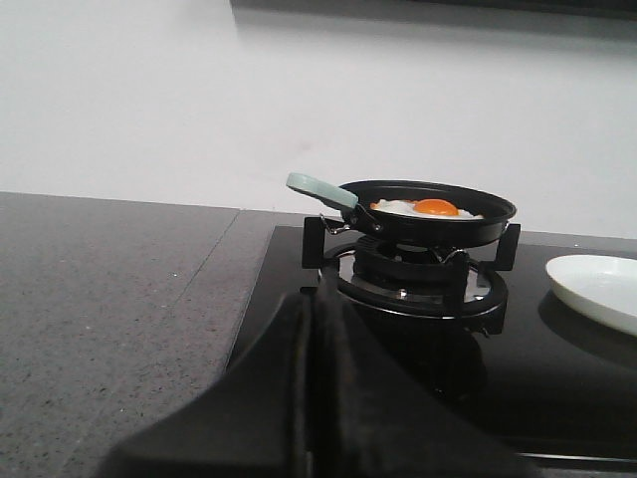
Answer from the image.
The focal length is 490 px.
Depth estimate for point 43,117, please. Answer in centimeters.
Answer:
71.2 cm
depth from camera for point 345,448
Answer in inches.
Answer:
2.6 in
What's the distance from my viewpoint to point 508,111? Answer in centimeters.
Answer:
71.9 cm
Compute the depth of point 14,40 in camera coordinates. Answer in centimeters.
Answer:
68.2 cm
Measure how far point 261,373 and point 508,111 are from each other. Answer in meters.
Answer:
0.722 m
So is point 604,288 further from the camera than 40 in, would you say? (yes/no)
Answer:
no
